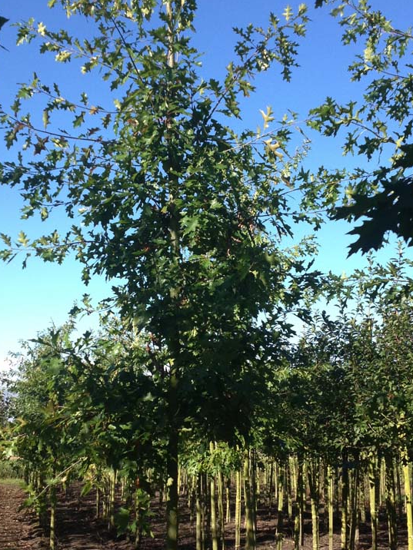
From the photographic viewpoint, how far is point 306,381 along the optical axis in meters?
7.19

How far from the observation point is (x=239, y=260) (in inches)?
192

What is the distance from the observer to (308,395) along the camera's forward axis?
1294cm

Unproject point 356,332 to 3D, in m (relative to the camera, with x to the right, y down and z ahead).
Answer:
(3.29, 1.28, 13.54)

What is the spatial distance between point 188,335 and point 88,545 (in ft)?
64.2

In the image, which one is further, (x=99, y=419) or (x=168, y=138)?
(x=168, y=138)

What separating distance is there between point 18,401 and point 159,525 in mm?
8341

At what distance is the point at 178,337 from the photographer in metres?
5.28

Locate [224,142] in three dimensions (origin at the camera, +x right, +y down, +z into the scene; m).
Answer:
(0.17, -1.25, 5.95)

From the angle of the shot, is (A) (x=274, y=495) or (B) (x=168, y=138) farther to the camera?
(A) (x=274, y=495)

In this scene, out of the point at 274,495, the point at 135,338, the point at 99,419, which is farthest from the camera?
the point at 274,495

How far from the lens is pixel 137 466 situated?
5.21 meters

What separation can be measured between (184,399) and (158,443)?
20.8 inches

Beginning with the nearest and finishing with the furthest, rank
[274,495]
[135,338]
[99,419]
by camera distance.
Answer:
[99,419], [135,338], [274,495]

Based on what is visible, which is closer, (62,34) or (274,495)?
(62,34)

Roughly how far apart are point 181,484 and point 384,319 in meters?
18.9

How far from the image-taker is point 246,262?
480 cm

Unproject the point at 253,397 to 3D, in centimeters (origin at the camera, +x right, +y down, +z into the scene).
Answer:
(41, 107, 533)

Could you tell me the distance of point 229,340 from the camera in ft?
16.5

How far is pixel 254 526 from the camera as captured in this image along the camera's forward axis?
11.2m

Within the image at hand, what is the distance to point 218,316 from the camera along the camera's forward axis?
5258 mm

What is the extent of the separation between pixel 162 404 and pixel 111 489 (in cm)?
1932

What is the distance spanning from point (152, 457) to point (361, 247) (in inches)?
148
